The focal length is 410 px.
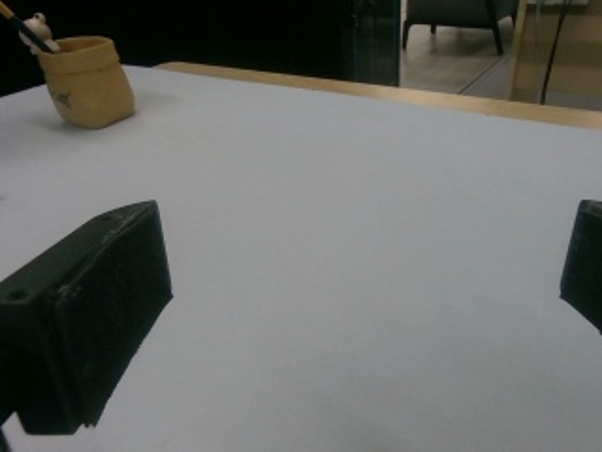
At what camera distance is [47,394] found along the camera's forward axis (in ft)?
0.209

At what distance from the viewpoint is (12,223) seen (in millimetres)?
308

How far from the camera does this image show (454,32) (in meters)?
3.652

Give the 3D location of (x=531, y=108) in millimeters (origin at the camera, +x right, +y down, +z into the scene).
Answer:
(249, -127, 420)

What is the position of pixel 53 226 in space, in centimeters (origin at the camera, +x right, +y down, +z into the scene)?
(-17.1, 0.1, 29.9)

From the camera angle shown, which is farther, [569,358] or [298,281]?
[298,281]

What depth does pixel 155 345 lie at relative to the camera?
200 millimetres

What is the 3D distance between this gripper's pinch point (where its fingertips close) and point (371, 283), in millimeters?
106

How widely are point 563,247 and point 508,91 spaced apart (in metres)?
1.437

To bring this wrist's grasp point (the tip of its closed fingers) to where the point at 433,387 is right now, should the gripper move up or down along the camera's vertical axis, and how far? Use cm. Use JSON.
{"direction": "down", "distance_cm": 5.8}

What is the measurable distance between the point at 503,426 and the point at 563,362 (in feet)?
0.135

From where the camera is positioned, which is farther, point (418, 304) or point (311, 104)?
point (311, 104)

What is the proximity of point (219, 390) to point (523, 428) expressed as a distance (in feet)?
0.392

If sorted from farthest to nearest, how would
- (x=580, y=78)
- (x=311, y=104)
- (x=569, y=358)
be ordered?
(x=580, y=78), (x=311, y=104), (x=569, y=358)

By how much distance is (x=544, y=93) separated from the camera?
50.38 inches

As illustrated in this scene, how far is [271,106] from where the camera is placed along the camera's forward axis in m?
0.453

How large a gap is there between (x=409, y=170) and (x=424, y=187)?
0.089ft

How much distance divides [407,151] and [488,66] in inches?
113.02

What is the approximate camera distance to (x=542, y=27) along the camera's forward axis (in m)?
1.239

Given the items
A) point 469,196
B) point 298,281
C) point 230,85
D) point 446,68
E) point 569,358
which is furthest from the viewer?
point 446,68

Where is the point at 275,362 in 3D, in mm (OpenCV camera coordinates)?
(-11, 60, 182)

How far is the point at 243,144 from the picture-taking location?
37.7 cm

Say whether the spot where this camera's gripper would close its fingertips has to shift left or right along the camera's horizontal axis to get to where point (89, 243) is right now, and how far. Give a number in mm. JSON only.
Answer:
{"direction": "left", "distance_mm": 55}

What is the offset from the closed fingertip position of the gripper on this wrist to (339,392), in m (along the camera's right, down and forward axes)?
(-0.003, 0.061, 0.054)

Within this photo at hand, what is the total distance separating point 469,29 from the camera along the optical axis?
3.679m

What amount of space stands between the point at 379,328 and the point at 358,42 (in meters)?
1.652

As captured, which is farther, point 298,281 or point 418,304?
point 298,281
